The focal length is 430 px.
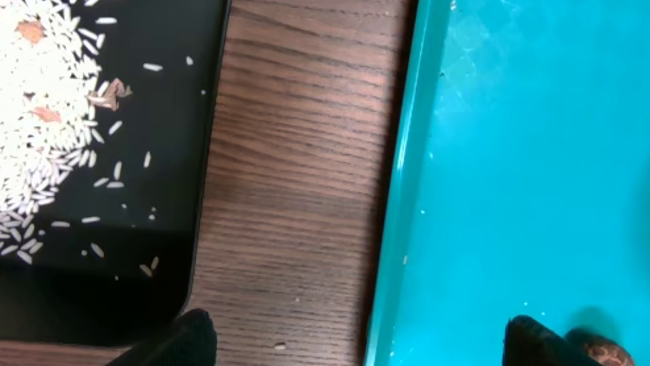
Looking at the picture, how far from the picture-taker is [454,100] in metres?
0.18

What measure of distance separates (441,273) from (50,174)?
0.17 meters

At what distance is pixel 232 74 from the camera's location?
0.584 feet

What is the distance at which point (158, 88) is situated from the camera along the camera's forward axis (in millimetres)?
174

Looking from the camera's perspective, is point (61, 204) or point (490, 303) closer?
point (61, 204)

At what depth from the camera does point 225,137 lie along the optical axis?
18.2 cm

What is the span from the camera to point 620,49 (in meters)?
0.18

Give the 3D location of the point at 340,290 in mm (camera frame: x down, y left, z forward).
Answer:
(49, -7, 196)

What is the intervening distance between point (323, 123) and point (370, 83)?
26 mm

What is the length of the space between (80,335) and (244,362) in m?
0.07

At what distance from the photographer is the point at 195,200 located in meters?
0.18

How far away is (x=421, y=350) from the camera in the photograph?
0.20 m

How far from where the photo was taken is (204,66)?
174 mm

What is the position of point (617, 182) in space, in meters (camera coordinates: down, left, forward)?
(0.000, -0.141, 0.193)

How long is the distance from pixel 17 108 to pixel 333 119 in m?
0.12

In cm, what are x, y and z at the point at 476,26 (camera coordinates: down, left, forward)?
(-6.7, -6.5, 17.8)

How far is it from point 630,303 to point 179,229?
222 mm

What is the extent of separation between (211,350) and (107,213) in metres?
0.11

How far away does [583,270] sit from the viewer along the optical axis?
0.20 metres
